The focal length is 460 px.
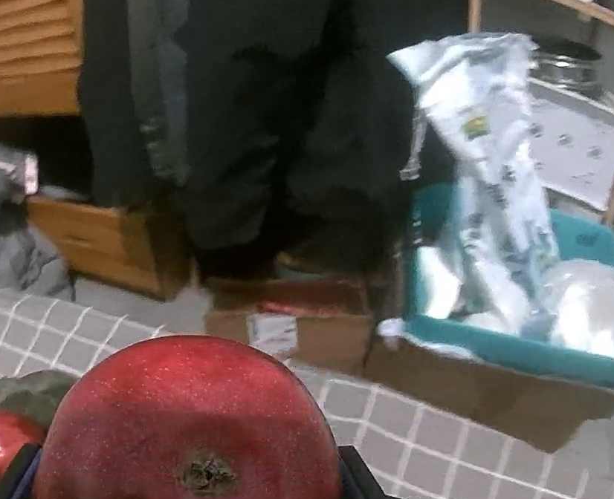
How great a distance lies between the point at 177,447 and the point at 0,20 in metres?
0.839

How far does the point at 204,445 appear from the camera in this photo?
7.9 cm

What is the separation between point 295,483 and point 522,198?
1.915 ft

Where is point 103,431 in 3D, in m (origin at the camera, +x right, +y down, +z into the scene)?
(-0.038, 0.035, 0.077)

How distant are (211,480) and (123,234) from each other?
823 millimetres

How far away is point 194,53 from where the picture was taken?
18.50 inches

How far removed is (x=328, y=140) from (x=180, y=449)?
56.1 cm

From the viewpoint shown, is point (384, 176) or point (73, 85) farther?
point (73, 85)

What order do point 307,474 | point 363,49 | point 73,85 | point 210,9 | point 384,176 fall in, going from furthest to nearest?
point 73,85 > point 384,176 > point 363,49 > point 210,9 > point 307,474

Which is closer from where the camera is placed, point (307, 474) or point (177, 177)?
point (307, 474)

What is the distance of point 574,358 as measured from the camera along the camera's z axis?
0.448 m

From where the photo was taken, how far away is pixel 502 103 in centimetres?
51.8

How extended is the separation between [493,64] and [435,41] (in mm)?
111

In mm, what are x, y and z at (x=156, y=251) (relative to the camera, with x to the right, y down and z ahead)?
(-286, 0, 846)

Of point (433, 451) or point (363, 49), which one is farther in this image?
point (363, 49)

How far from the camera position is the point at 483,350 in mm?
472

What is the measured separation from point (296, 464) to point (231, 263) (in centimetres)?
78.7

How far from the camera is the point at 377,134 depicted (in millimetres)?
549

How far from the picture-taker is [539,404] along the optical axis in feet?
1.655

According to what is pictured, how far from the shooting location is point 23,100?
0.697 metres

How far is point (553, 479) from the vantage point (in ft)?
0.985

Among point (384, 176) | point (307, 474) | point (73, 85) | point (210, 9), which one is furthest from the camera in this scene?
point (73, 85)

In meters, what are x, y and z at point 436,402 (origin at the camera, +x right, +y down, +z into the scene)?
(0.171, 0.181, 0.542)
